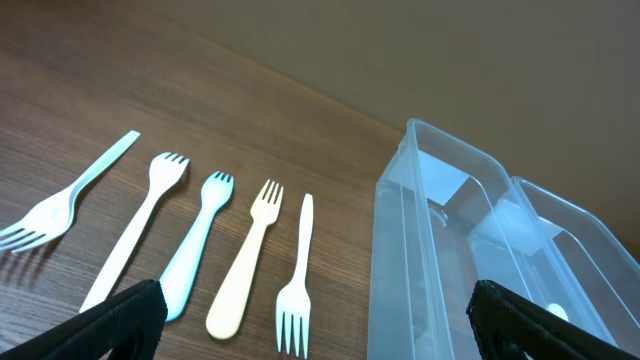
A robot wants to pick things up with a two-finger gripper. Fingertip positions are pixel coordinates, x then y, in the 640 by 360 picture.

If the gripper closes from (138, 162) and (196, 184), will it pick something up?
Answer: Yes

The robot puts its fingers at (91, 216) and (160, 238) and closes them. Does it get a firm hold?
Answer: No

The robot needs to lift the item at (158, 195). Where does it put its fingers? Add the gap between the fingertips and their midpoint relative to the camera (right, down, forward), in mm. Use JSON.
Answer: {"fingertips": [[121, 175], [206, 187]], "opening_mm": 69, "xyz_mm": [-136, 1, 285]}

